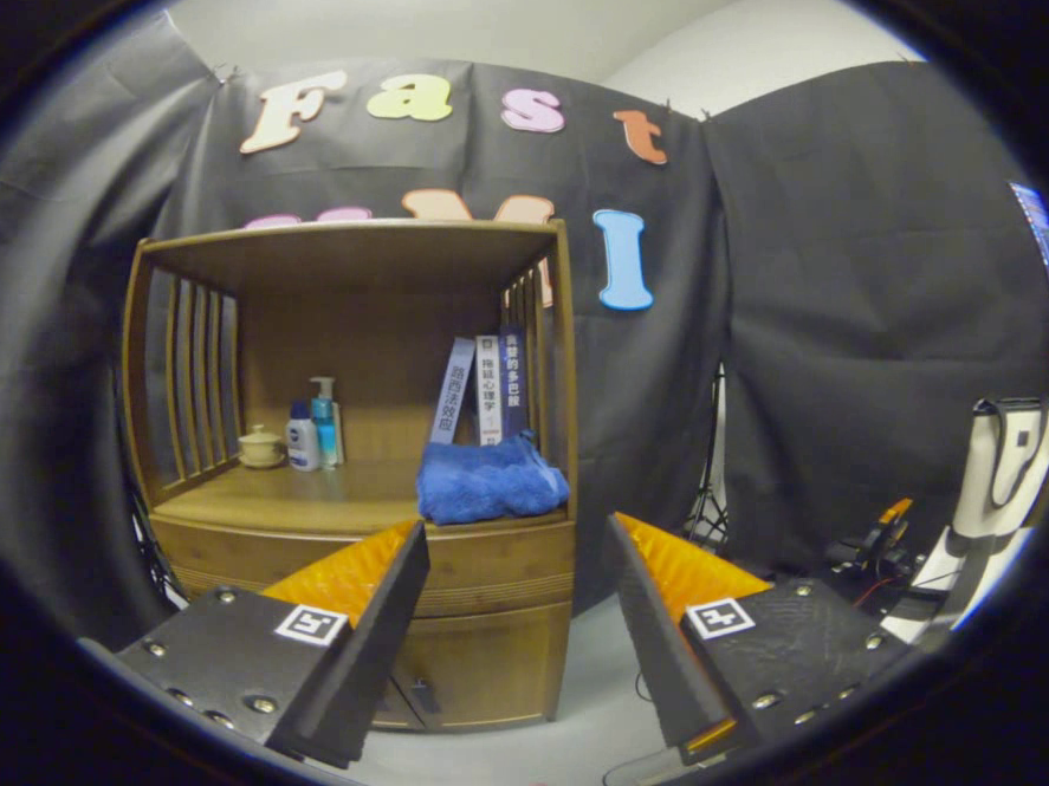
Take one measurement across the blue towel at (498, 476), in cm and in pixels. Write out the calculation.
Actual size ≈ 16.3 cm
Endpoints: (416, 486), (560, 470)
Size in pixels = √((560 - 416)² + (486 - 470)²) = 145 px
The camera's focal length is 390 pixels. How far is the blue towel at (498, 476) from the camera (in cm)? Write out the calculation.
Distance from the camera = focal length × actual size / size in pixels = 390 × 16.3 / 145 = 43.8 cm
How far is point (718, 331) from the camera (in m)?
1.048
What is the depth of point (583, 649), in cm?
83.6
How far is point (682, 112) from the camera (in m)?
1.080
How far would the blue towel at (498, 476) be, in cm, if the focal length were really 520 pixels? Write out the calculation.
Distance from the camera = focal length × actual size / size in pixels = 520 × 16.3 / 145 = 58.5 cm
